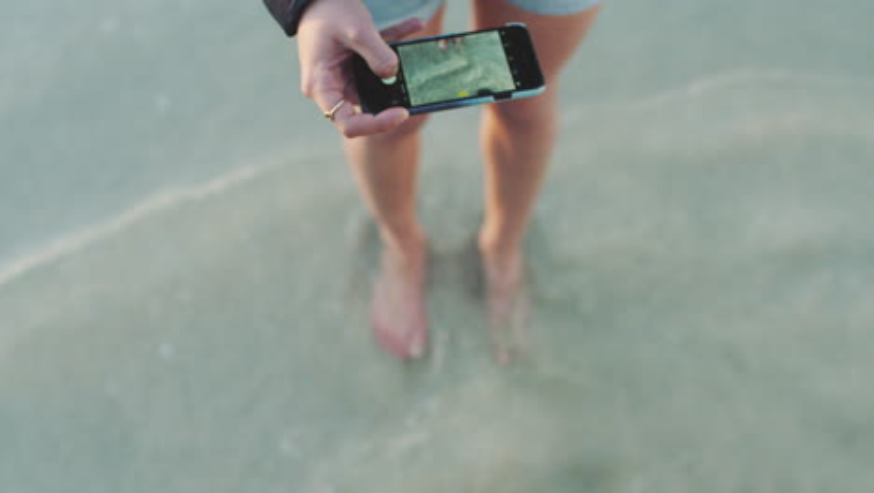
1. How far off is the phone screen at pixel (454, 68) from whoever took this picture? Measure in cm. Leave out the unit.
85.5
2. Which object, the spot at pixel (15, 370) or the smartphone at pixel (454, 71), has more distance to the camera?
spot at pixel (15, 370)
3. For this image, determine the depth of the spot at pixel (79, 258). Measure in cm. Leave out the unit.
117.4
